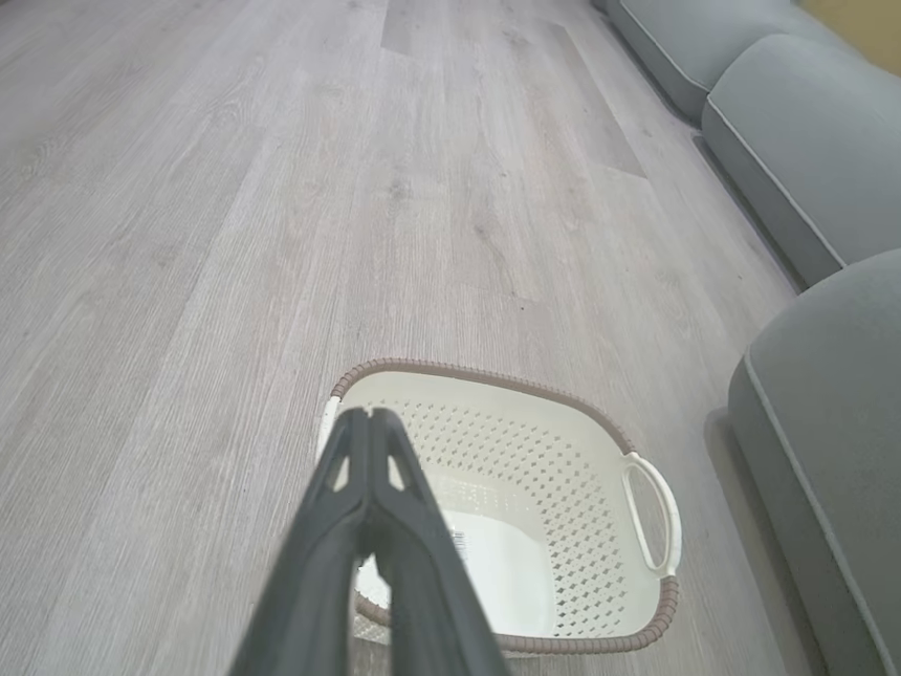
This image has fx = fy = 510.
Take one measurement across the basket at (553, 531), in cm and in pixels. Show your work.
True size ≈ 30.2 cm
Endpoints: (395, 359), (653, 641)
Apparent size = √((653 − 395)² + (641 − 359)²) = 382 px
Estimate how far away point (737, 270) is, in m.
1.13
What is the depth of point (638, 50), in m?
2.06
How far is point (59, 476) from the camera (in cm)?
49.8
